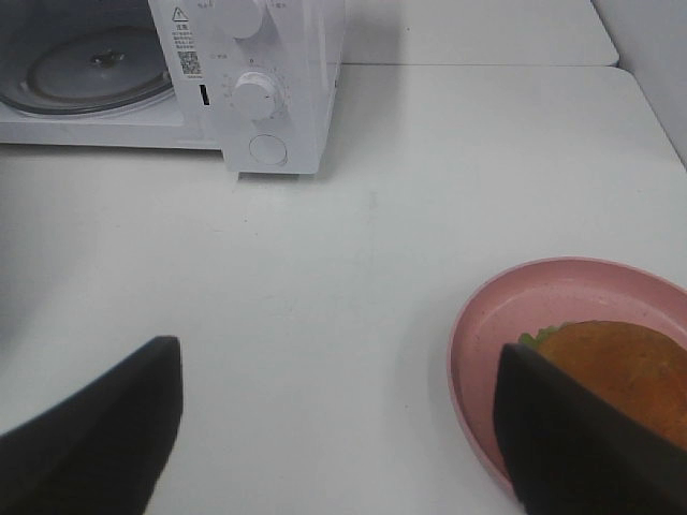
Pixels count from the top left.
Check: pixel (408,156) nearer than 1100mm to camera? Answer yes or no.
yes
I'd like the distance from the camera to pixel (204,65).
around 439mm
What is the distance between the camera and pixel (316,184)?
around 527mm
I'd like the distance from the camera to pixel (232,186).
around 525mm
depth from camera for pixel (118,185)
around 532mm
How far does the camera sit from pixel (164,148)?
around 561mm
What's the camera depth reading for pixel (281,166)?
around 514mm
